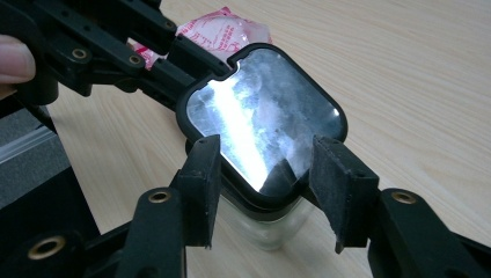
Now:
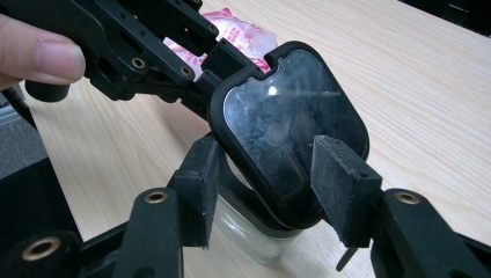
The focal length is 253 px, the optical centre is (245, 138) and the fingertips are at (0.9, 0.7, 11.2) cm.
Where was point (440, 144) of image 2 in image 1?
[454, 119]
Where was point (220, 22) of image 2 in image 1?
[216, 21]
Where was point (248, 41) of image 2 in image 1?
[243, 36]
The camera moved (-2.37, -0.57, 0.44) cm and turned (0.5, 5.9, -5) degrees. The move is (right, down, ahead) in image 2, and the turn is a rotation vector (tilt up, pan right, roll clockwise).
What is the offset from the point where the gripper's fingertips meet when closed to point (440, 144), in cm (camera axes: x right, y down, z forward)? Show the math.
Match in image 1: (454, 119)
Lens distortion: small
Without the rotation = (454, 119) rotated by (-0.5, -5.9, 5) degrees = (414, 138)
Parallax in x = 414 - 440 = -26 px
Pixels from centre = 414 - 245 = 169 px
Depth = (focal length * move right - pixels from centre * move ahead) / parallax = (253 * (-2.37) - 169 * 0.44) / (-26) = (-599.61 - 74.36) / (-26) = -673.97 / (-26) = 25.9 cm
Right of the camera: about 20.3 cm
Down from the camera: about 0.6 cm
Offset = (right, down, depth) - fingertips = (20.3, 0.6, 25.9) - (0.9, 0.7, 11.2) = (19.4, -0.1, 14.7) cm
Between the fingers? no
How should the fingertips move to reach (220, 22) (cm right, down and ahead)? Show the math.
Match in image 1: (216, 21)
Lens distortion: small
Without the rotation = (216, 21) rotated by (-0.5, -5.9, 5) degrees = (200, 19)
Parallax in x = 200 - 220 = -20 px
Pixels from centre = 200 - 245 = -45 px
Depth = (focal length * move right - pixels from centre * move ahead) / parallax = (253 * (-2.37) - (-45) * 0.44) / (-20) = (-599.61 - (-19.8)) / (-20) = -579.81 / (-20) = 29.0 cm
Right of the camera = (x - centre x) * depth / focal length = (220 - 245) * 29.0 / 253 = -2.9 cm
Down from the camera = (y - centre y) * depth / focal length = (22 - 138) * 29.0 / 253 = -13.3 cm
Offset = (right, down, depth) - fingertips = (-2.9, -13.3, 29.0) - (0.9, 0.7, 11.2) = (-3.8, -14.0, 17.8) cm
Between the fingers? no
